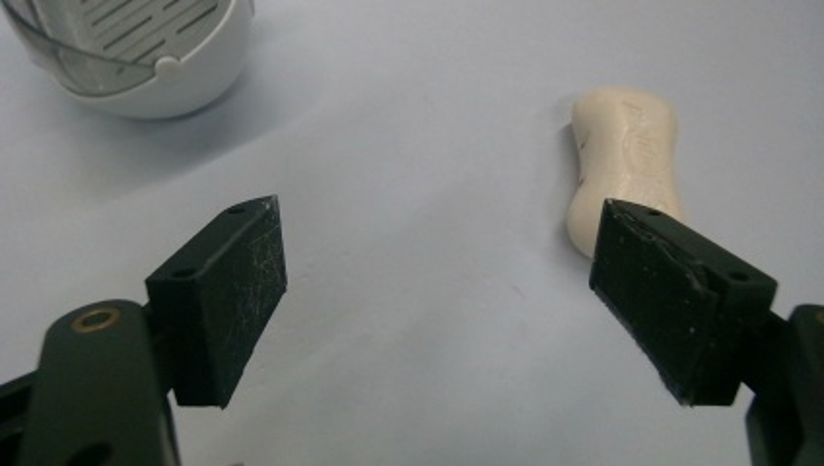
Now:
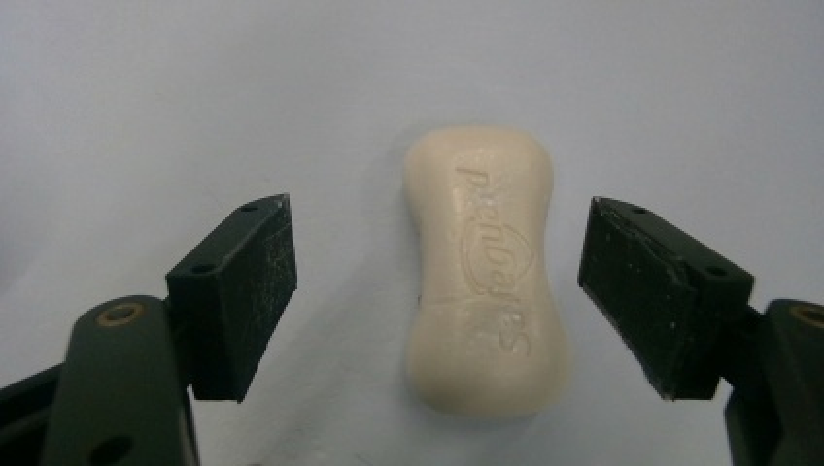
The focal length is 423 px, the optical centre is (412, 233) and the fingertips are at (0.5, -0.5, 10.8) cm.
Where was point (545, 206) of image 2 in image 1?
[675, 141]
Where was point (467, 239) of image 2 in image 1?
[628, 141]
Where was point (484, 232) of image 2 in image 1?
[639, 139]
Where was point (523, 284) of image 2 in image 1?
[663, 175]
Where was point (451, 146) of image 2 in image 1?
[616, 90]
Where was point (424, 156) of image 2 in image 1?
[595, 95]
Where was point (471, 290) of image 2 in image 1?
[629, 170]
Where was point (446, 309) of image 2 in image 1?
[610, 179]
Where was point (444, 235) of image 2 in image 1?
[610, 138]
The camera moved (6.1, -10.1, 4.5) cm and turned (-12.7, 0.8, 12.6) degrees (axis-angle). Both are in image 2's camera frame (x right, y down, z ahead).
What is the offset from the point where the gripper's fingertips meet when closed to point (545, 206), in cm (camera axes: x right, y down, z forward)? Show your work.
In image 1: (675, 141)
Lens distortion: small
With the camera's turn undone = (675, 141) rotated by (12.7, -0.8, -12.6) degrees = (652, -24)
Shift in y = -24 - 206 = -230 px
Pixels from centre = -24 - 233 = -257 px
Depth = (focal length · move down - pixels from centre · move ahead) / shift = (423 · (-10.1) - (-257) · 4.5) / (-230) = (-4272.3 - (-1156.5)) / (-230) = -3115.8 / (-230) = 13.5 cm
Right of the camera = (x - centre x) · depth / focal length = (545 - 412) · 13.5 / 423 = 4.2 cm
Down from the camera = (y - centre y) · depth / focal length = (206 - 233) · 13.5 / 423 = -0.9 cm
Offset = (right, down, depth) - fingertips = (4.2, -0.9, 13.5) - (0.5, -0.5, 10.8) = (3.7, -0.4, 2.7) cm
Is that point where the fingertips would close? no
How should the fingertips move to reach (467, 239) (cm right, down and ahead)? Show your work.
In image 1: (628, 141)
Lens distortion: small
With the camera's turn undone = (628, 141) rotated by (12.7, -0.8, -12.6) degrees = (602, -12)
Shift in y = -12 - 239 = -251 px
Pixels from centre = -12 - 233 = -245 px
Depth = (focal length · move down - pixels from centre · move ahead) / shift = (423 · (-10.1) - (-245) · 4.5) / (-251) = (-4272.3 - (-1102.5)) / (-251) = -3169.8 / (-251) = 12.6 cm
Right of the camera = (x - centre x) · depth / focal length = (467 - 412) · 12.6 / 423 = 1.6 cm
Down from the camera = (y - centre y) · depth / focal length = (239 - 233) · 12.6 / 423 = 0.2 cm
Offset = (right, down, depth) - fingertips = (1.6, 0.2, 12.6) - (0.5, -0.5, 10.8) = (1.1, 0.7, 1.8) cm
Is that point where the fingertips would close? no
